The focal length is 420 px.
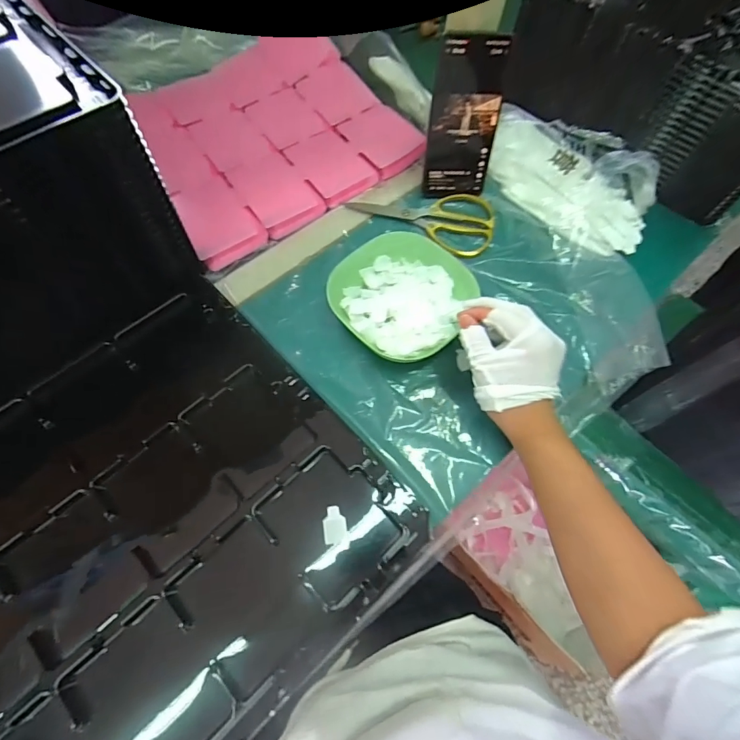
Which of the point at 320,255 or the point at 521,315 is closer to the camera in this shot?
the point at 521,315

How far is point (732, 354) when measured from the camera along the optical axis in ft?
2.008

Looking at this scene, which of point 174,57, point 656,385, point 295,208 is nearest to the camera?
point 295,208

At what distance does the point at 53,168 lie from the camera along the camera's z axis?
0.298 metres

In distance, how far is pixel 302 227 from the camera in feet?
1.686

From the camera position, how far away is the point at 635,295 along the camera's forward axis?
474 mm

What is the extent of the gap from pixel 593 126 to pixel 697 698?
60.3 cm

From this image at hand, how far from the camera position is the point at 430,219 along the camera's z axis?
0.521 m

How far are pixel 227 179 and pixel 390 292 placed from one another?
245 millimetres

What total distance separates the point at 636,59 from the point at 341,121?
354mm

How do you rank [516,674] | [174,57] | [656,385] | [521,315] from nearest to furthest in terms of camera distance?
[521,315], [516,674], [174,57], [656,385]

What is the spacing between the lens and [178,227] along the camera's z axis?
1.331 feet

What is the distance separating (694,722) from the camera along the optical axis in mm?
228

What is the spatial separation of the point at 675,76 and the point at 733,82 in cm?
5.5

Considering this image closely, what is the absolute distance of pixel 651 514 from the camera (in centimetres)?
78.1

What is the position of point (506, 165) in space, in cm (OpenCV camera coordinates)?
(17.4, -25.9, 53.7)

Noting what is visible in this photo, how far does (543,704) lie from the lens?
1.272ft

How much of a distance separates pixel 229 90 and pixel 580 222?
504mm

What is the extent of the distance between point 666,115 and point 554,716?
640 millimetres

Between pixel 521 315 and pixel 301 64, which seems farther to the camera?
pixel 301 64

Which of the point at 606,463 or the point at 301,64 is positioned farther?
the point at 606,463

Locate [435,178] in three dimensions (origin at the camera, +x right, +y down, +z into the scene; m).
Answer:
(0.081, -0.237, 0.523)

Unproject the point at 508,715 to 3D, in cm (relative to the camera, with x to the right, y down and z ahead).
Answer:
(11.9, 29.7, 36.3)
